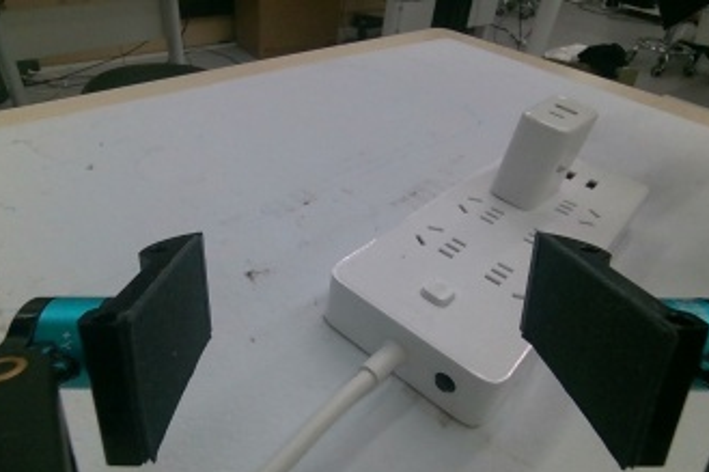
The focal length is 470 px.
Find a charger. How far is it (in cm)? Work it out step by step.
Position in the image: (541, 151)
Edges: (511, 203), (568, 99)
Span in pixels = sqrt((568 - 511)^2 + (203 - 99)^2) = 119 px
Real span ≈ 6.3 cm
Distance from the camera = focal length * real span / span in pixels = 470 * 6.3 / 119 = 24.9 cm
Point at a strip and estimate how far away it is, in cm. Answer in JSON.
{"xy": [473, 283], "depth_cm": 21.0}
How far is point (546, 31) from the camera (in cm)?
208.1
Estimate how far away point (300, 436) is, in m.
0.168
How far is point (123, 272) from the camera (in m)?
0.240
